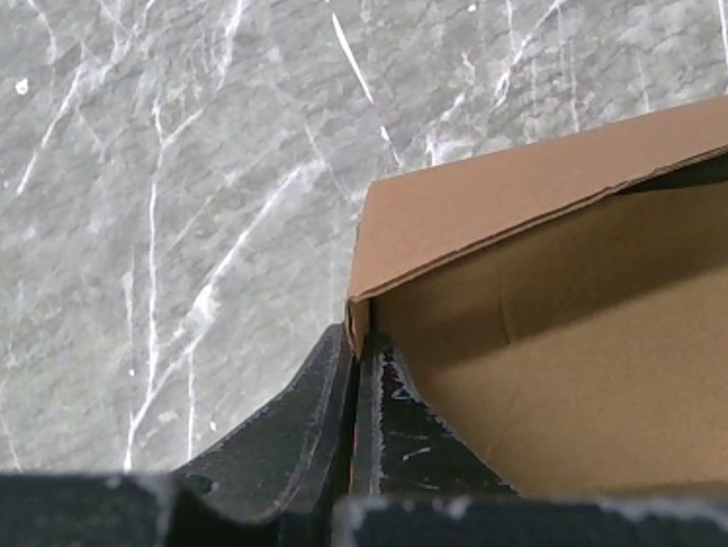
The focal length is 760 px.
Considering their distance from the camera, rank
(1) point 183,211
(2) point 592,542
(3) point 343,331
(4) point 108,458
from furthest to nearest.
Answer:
1. (1) point 183,211
2. (4) point 108,458
3. (3) point 343,331
4. (2) point 592,542

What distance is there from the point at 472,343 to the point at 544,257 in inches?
0.92

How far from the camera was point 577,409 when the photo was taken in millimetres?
145

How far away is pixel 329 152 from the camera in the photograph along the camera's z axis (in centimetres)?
38.7

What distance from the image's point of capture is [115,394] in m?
0.368

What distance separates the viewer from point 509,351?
0.151m

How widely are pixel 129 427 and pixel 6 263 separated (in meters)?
0.117

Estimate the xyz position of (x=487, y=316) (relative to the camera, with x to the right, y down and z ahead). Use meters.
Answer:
(0.025, 0.009, 0.154)

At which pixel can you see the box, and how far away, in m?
(711, 349), 0.144 m

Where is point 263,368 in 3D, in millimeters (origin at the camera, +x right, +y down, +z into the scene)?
(-46, 44, 357)

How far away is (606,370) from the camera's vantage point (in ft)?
0.479

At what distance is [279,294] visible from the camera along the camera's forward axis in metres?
0.368

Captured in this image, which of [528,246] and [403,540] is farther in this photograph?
[528,246]

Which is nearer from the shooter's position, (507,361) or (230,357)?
(507,361)

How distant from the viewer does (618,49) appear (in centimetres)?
37.4

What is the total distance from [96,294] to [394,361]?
0.298 meters

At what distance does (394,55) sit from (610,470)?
11.85 inches

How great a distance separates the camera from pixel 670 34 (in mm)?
371
